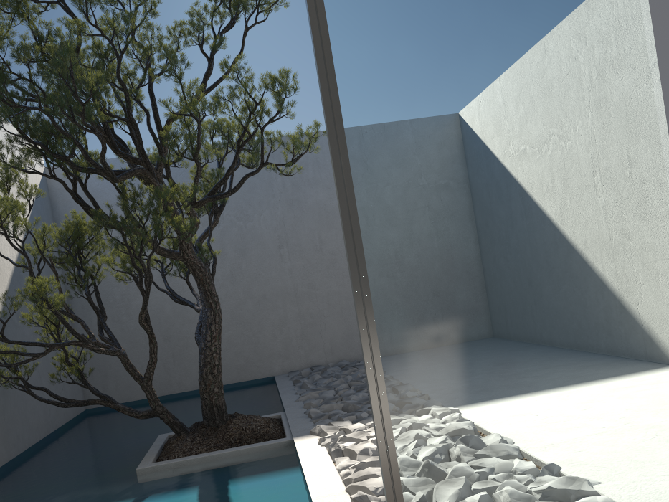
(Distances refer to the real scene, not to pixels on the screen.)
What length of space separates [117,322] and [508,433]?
246 inches

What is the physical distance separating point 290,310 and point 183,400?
1569 mm

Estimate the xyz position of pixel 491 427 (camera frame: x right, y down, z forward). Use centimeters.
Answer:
(41, 46, 161)

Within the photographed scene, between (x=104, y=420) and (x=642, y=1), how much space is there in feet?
19.8

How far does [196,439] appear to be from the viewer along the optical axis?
165 inches

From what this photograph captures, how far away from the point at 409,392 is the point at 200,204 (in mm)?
2616

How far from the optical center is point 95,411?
703cm

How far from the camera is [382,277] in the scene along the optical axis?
1.60 metres

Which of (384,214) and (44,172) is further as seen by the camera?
(44,172)

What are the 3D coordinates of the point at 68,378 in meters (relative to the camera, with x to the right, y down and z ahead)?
(-2.81, 1.34, 6.59)

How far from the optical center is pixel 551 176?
1678 millimetres

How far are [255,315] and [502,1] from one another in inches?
235

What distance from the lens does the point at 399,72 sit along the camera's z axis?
1.64 m

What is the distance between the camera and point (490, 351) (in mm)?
1622

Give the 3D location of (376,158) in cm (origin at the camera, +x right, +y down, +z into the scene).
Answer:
(10, -23, 162)

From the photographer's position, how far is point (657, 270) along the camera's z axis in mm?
1699

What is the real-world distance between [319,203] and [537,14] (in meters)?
5.88

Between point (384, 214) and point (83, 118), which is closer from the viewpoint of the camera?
point (384, 214)

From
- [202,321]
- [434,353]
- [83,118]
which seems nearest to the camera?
[434,353]

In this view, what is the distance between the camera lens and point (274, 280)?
7.40 meters

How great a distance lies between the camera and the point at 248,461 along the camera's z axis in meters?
3.81

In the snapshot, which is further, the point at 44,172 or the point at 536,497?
the point at 44,172

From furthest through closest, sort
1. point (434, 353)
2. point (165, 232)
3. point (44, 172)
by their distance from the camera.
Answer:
point (44, 172)
point (165, 232)
point (434, 353)
